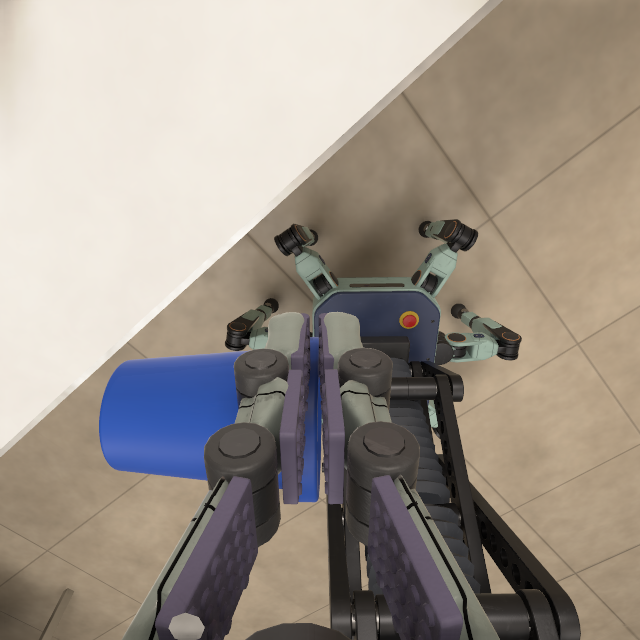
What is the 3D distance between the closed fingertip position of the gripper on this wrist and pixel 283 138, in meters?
0.344

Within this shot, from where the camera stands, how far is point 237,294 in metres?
1.374

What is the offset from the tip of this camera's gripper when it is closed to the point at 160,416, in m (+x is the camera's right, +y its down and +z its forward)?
(-0.055, 0.019, 0.020)

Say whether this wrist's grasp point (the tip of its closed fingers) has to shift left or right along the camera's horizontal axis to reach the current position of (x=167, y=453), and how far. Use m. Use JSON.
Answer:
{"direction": "left", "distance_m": 0.053}

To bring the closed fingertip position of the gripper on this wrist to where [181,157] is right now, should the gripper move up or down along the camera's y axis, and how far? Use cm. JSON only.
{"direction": "up", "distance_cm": 17.3}

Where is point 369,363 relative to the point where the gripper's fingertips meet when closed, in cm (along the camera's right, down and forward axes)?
(1.5, -0.4, -2.1)

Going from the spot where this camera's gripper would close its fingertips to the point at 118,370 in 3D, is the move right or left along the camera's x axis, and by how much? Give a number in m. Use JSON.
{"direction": "left", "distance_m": 0.076}

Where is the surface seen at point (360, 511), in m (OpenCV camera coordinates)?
(0.008, 0.040, 0.094)

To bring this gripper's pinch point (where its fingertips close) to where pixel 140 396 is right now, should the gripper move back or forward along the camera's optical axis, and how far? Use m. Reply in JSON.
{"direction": "forward", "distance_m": 0.023}

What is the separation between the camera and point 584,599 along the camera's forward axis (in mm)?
2096

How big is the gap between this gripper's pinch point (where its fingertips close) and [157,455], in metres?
0.069

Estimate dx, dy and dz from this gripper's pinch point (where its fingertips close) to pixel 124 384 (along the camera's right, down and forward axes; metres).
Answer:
(-0.071, 0.009, 0.026)

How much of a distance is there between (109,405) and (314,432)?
0.249ft

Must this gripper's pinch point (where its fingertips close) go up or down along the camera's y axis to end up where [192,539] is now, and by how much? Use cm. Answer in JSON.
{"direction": "down", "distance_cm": 2.1}

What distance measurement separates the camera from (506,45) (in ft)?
3.525

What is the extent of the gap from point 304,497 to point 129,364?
85 millimetres

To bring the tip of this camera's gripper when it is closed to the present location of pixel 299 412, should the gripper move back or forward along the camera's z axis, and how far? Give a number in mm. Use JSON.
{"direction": "back", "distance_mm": 33}

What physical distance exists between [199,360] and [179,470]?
0.134 ft

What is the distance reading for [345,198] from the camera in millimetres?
1241

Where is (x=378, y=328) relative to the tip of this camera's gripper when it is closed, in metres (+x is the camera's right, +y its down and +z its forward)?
(0.145, 0.006, 0.956)
